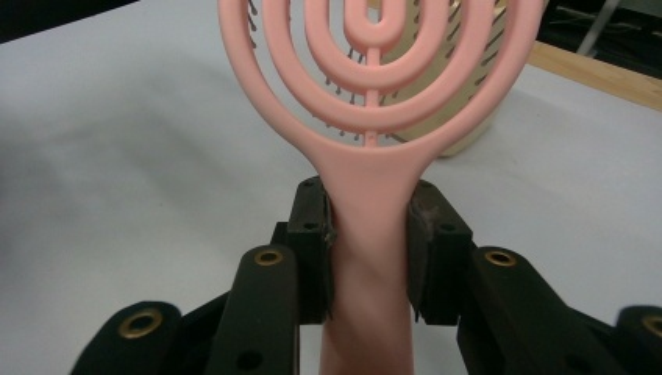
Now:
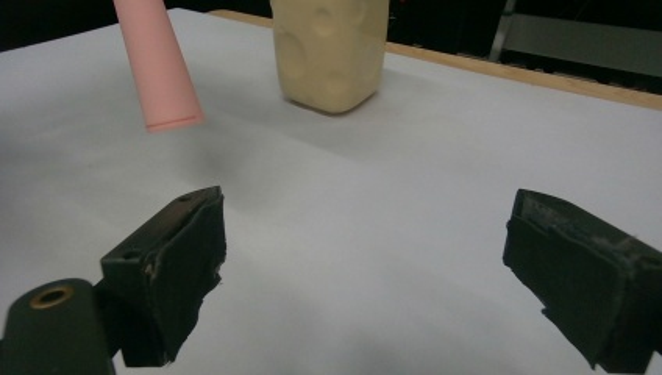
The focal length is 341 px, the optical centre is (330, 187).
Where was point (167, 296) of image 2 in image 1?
on the gripper
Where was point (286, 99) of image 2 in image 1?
hidden
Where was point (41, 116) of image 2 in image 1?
[111, 123]
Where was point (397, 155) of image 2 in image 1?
[516, 237]
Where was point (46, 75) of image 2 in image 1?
[114, 62]
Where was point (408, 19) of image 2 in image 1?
out of view
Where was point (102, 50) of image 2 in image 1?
[169, 27]
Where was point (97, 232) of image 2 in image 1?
hidden
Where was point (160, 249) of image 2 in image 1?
on the gripper
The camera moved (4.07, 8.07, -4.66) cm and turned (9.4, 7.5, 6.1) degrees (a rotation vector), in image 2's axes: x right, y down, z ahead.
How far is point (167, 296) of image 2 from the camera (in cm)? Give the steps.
Match in image 1: it moves with the camera, so can't triangulate
Depth by eye ≈ 6.6 cm
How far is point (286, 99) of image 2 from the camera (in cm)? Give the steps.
Match in image 1: hidden, so can't triangulate
Depth by eye ≈ 33.8 cm
